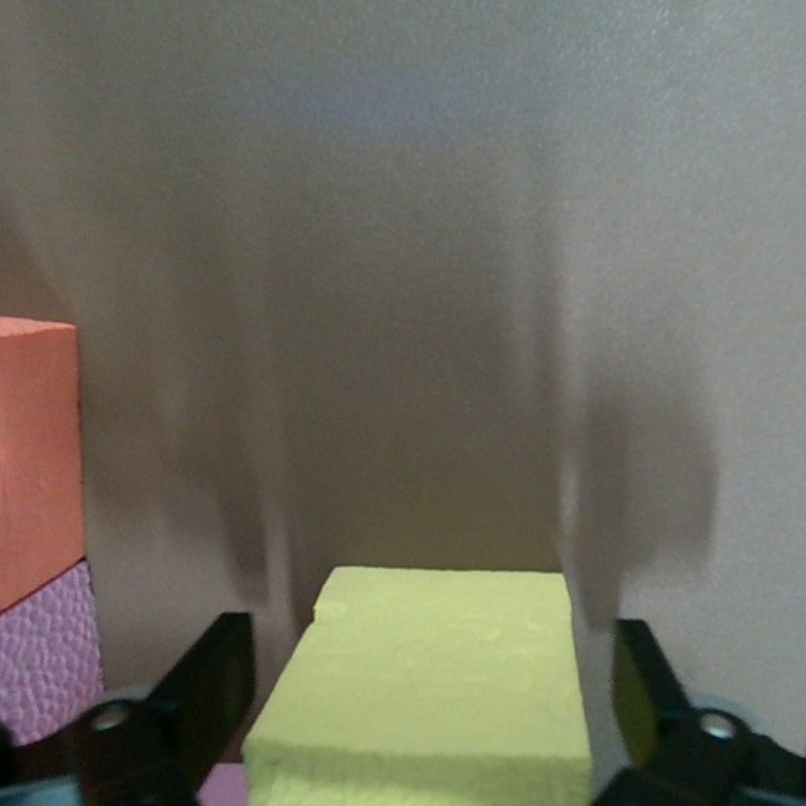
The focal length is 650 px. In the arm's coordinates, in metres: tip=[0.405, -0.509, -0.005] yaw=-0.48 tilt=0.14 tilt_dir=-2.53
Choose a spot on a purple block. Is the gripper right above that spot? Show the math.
Purple block: at (24, 672)
Spot straight below the gripper: (436, 649)
Offset right in the image ≈ -0.093 m
Offset up in the image ≈ 0.007 m (as if seen from straight overhead; perspective puts the point's pixel below the landing spot)
Image right, in the arm's axes = (cos(yaw), sin(yaw)) = (cos(-0.48), sin(-0.48)) = (0.887, -0.462)
Image up, in the arm's axes = (-sin(yaw), cos(yaw)) = (0.462, 0.887)
Move = offset right * image right + offset up * image up = -0.093 * (0.887, -0.462) + 0.007 * (0.462, 0.887) = (-0.079, 0.049) m
Goal = tip + move = (0.405, -0.509) + (-0.079, 0.049) = (0.326, -0.460) m
Length of the move = sqrt((-0.079)^2 + 0.049^2) = 0.093 m
Lined up (within 0.02 m)? 0.093 >= 0.02, so no
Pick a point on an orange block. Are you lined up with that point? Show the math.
Orange block: at (5, 373)
Spot straight below the gripper: (436, 649)
Offset right in the image ≈ -0.086 m
Offset up in the image ≈ 0.076 m
Image right, in the arm's axes = (cos(yaw), sin(yaw)) = (cos(-0.48), sin(-0.48)) = (0.887, -0.462)
Image up, in the arm's axes = (-sin(yaw), cos(yaw)) = (0.462, 0.887)
Move = offset right * image right + offset up * image up = -0.086 * (0.887, -0.462) + 0.076 * (0.462, 0.887) = (-0.041, 0.107) m
Goal = tip + move = (0.405, -0.509) + (-0.041, 0.107) = (0.364, -0.402) m
Length of the move = sqrt((-0.041)^2 + 0.107^2) = 0.115 m
Lined up (within 0.02 m)? 0.115 >= 0.02, so no
